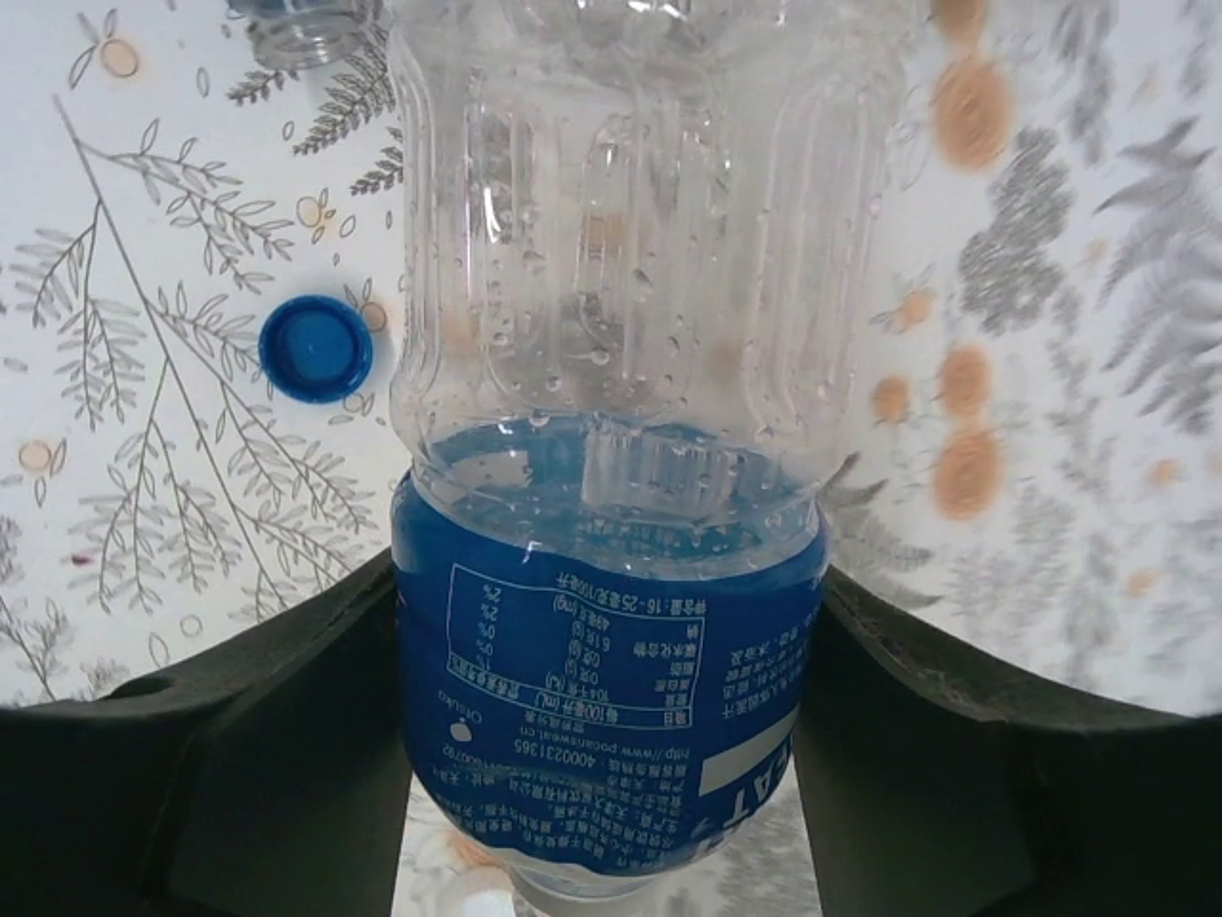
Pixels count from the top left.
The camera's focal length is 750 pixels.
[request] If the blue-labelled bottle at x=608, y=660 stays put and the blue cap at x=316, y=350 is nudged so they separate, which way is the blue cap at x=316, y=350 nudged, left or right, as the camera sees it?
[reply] left
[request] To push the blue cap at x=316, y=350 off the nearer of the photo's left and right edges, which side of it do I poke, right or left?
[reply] right
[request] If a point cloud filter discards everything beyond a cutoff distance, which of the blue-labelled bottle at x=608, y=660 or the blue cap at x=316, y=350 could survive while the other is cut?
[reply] the blue-labelled bottle
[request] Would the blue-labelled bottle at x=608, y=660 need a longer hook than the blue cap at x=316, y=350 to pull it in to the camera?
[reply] no
